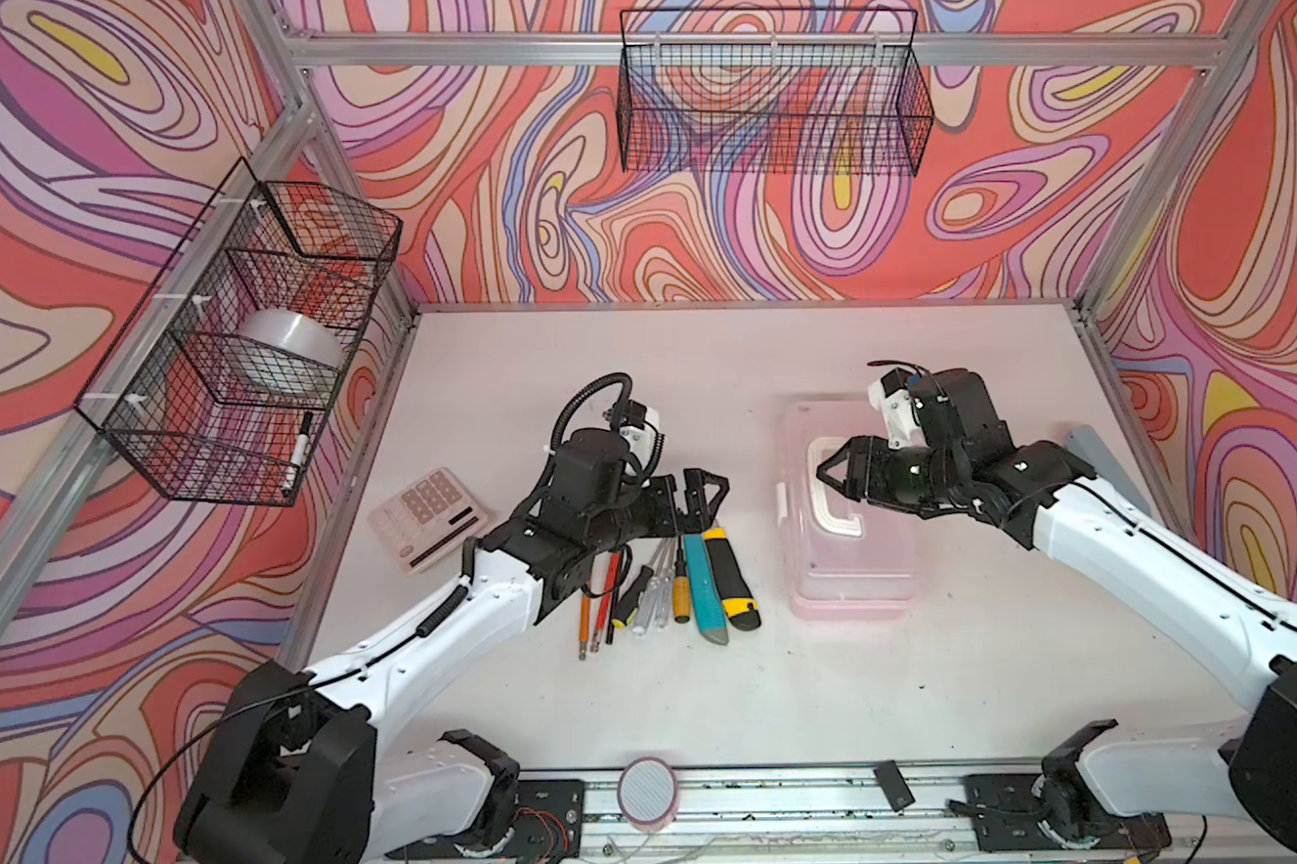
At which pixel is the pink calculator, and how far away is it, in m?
(429, 517), 0.952 m
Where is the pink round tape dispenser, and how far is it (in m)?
(649, 795), 0.715 m
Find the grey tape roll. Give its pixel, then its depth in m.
(284, 331), 0.755 m
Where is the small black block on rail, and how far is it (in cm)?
(898, 795), 76.1 cm
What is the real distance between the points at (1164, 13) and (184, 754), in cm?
122.5
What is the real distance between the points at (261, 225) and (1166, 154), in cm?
120.8
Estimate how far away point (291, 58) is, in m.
0.909
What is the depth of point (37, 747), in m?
0.591
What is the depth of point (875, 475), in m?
0.723
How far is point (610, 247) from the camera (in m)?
1.188
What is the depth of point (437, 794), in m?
0.573
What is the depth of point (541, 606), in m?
0.602
